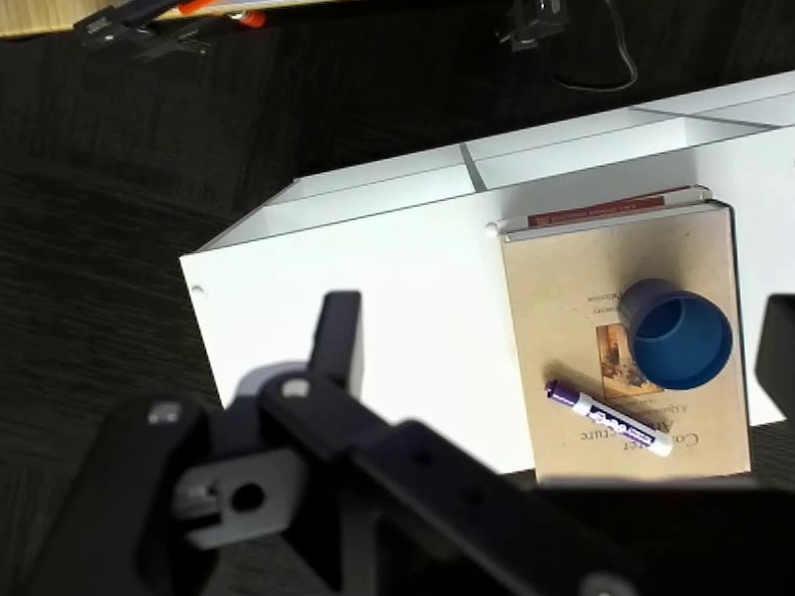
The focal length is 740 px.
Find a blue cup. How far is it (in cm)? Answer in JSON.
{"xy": [677, 324], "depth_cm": 62.7}
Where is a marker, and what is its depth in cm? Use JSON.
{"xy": [642, 434], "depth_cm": 63.8}
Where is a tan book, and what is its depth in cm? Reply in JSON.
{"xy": [570, 268], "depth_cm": 62.6}
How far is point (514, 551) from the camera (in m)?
0.07
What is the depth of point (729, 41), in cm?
127.3
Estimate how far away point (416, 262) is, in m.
0.73
